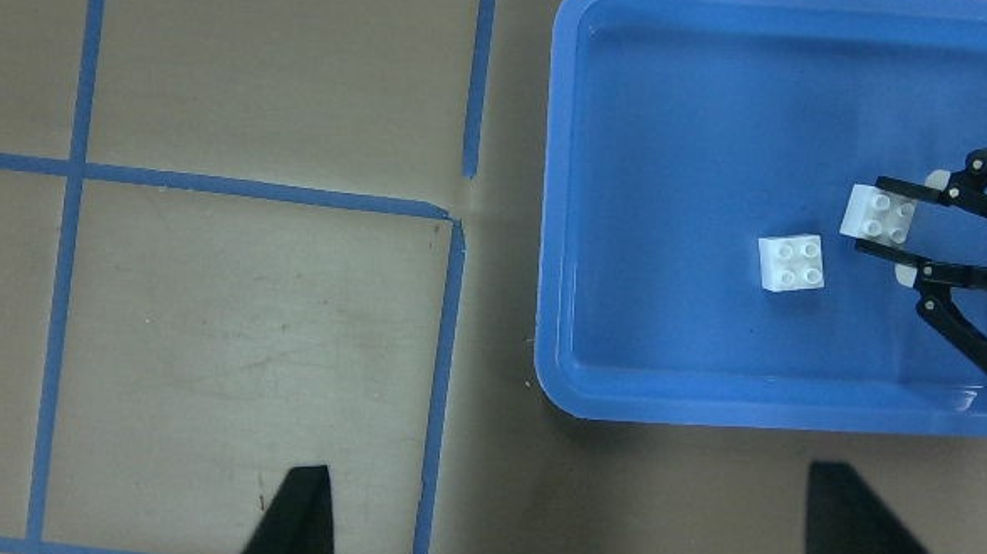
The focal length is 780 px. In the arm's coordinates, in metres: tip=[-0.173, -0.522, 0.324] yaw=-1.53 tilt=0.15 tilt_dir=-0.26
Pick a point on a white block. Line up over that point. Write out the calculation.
White block: pixel (789, 261)
Going straight down, the gripper lands at: (515, 299)
Offset right in the image ≈ 0.167 m
Offset up in the image ≈ 0.022 m
Image right, in the arm's axes = (cos(yaw), sin(yaw)) = (cos(-1.53), sin(-1.53)) = (0.041, -0.999)
Image up, in the arm's axes = (-sin(yaw), cos(yaw)) = (0.999, 0.041)
Move = offset right × image right + offset up × image up = 0.167 × (0.041, -0.999) + 0.022 × (0.999, 0.041) = (0.029, -0.166) m
Goal = tip + move = (-0.173, -0.522) + (0.029, -0.166) = (-0.144, -0.688) m
Distance to move = √(0.029² + (-0.166)²) = 0.169 m
Already lined up (within 0.02 m)? 0.169 ≥ 0.02, so no
